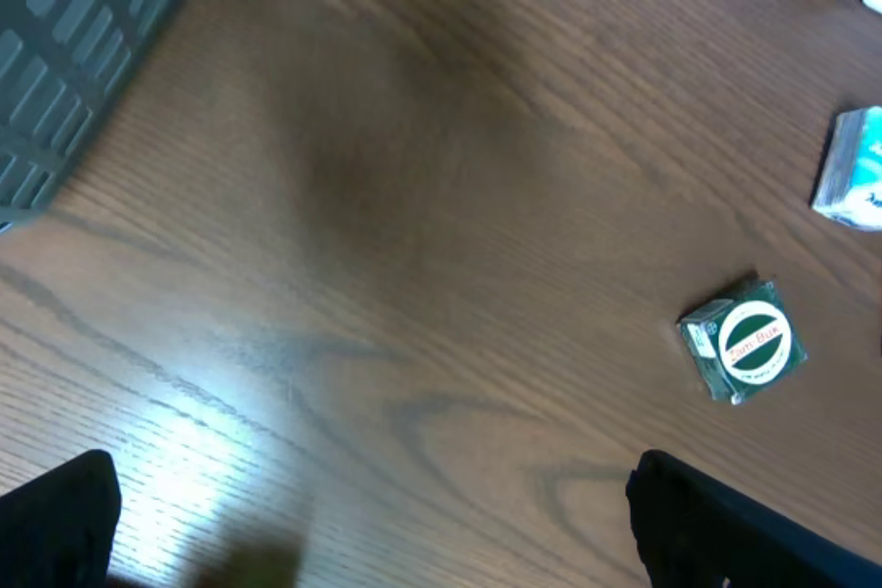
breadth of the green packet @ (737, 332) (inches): 3
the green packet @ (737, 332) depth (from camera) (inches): 14
